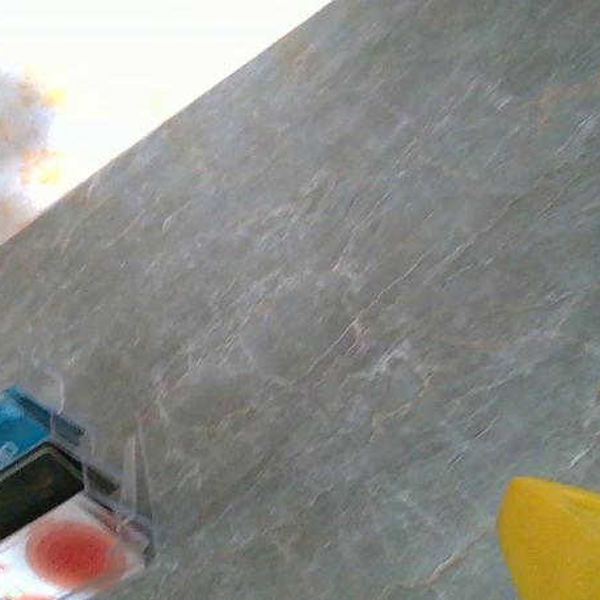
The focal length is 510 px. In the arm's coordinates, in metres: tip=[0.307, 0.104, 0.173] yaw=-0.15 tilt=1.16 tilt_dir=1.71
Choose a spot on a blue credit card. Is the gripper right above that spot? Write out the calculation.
Blue credit card: pixel (15, 425)
Where the gripper would land: (459, 596)
Offset right in the image ≈ -0.184 m
Offset up in the image ≈ 0.081 m
Image right, in the arm's axes = (cos(yaw), sin(yaw)) = (cos(-0.15), sin(-0.15)) = (0.989, -0.149)
Image up, in the arm's axes = (-sin(yaw), cos(yaw)) = (0.149, 0.989)
Move = offset right × image right + offset up × image up = -0.184 × (0.989, -0.149) + 0.081 × (0.149, 0.989) = (-0.170, 0.108) m
New position = tip + move = (0.307, 0.104) + (-0.170, 0.108) = (0.137, 0.212) m
Distance to move = √((-0.170)² + 0.108²) = 0.201 m
Lined up (within 0.02 m)? 0.201 ≥ 0.02, so no
